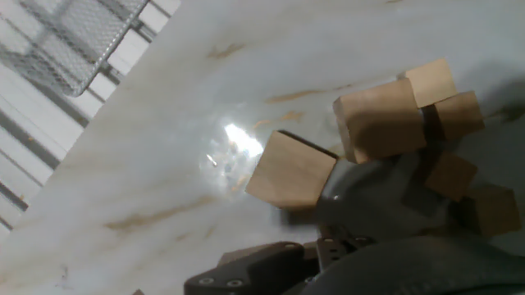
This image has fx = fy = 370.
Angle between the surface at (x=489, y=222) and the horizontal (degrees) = 2
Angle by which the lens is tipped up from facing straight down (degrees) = 4
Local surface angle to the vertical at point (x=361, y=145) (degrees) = 88
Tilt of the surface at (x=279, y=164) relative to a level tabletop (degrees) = 1
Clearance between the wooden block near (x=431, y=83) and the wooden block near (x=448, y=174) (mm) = 34
